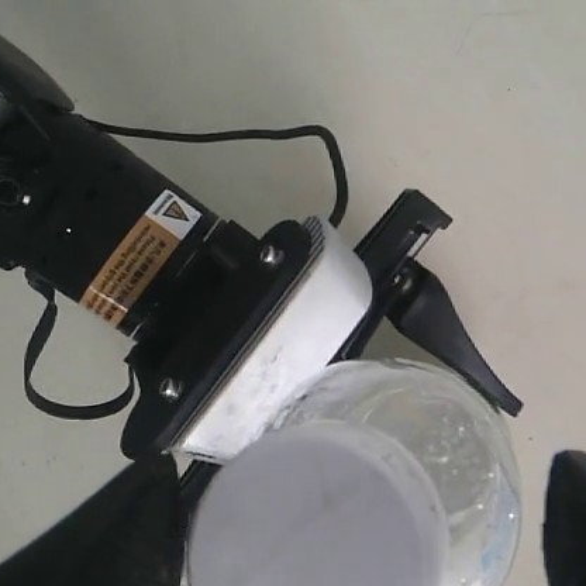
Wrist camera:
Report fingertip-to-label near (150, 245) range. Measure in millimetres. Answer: About 153 millimeters.
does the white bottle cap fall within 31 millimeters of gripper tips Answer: Yep.
